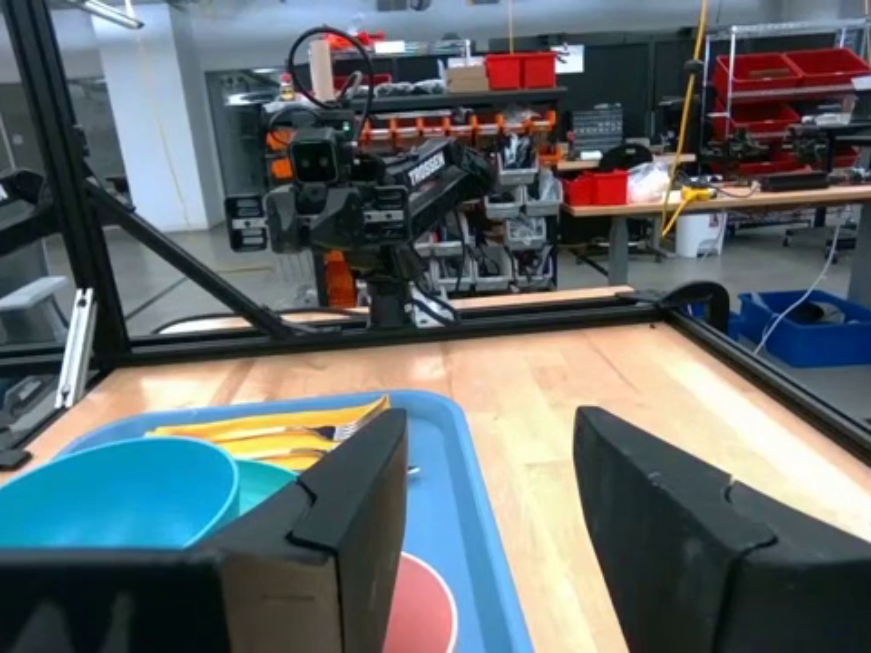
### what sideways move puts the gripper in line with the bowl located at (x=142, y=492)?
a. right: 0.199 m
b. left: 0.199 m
b

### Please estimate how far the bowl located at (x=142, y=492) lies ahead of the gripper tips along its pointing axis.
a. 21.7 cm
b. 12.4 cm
a

